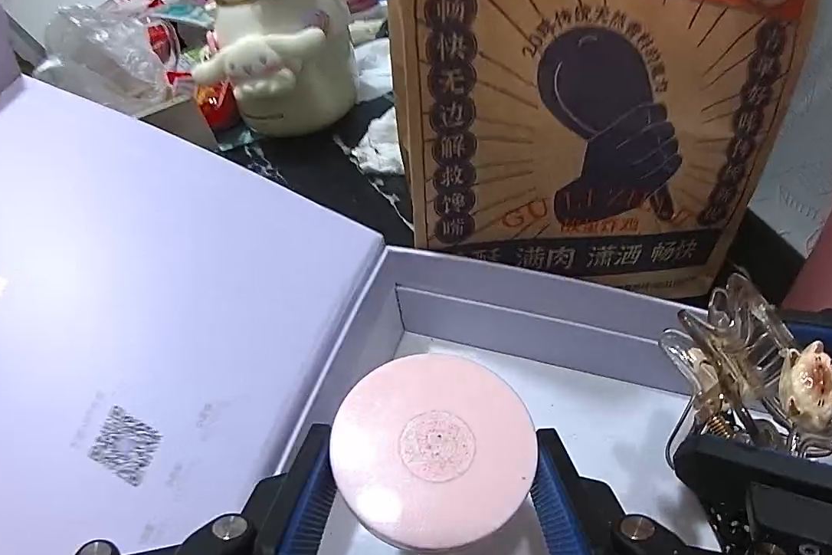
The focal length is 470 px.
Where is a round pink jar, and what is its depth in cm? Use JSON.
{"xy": [434, 460], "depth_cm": 10.2}
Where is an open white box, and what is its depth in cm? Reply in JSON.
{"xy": [507, 326], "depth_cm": 19.1}
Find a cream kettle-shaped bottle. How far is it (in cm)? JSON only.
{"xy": [277, 27], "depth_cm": 24.0}
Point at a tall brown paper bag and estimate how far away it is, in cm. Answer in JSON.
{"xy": [607, 50], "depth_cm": 12.1}
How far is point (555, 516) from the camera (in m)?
0.089
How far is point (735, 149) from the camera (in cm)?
14.5
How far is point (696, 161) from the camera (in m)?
0.151
